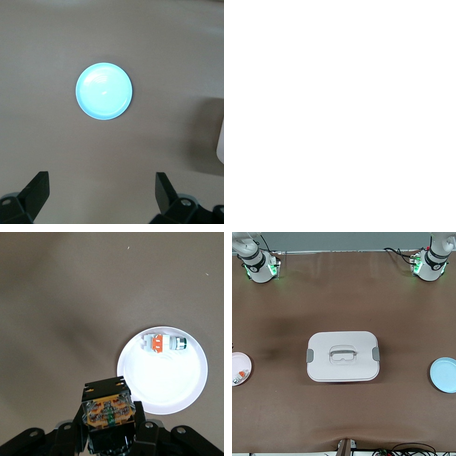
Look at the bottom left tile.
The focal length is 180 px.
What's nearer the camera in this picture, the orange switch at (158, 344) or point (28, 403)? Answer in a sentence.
Looking at the orange switch at (158, 344) and point (28, 403), the camera sits closer to the orange switch at (158, 344).
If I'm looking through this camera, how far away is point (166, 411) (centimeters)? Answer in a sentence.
Looking through the camera, point (166, 411) is about 37.6 cm away.
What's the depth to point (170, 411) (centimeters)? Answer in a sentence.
Along the camera's viewing axis, point (170, 411) is 37.5 cm out.
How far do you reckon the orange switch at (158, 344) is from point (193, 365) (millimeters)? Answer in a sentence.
The Euclidean distance from the orange switch at (158, 344) to point (193, 365) measures 95 mm.
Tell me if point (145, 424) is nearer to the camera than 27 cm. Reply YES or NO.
YES
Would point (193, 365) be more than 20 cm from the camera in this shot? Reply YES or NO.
YES
